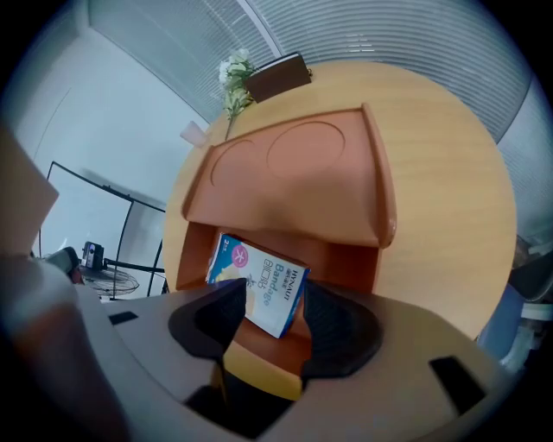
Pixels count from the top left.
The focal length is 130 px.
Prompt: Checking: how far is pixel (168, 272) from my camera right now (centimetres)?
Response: Approximately 30.6 cm.

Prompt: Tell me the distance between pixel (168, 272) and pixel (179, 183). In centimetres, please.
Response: Approximately 34.5 cm.

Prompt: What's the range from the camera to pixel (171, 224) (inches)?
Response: Approximately 14.7 in.

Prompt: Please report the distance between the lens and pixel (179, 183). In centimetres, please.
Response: Approximately 45.6 cm.

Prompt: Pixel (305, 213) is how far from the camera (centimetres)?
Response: Approximately 10.3 cm.

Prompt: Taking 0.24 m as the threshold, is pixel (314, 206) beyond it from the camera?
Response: Nope.

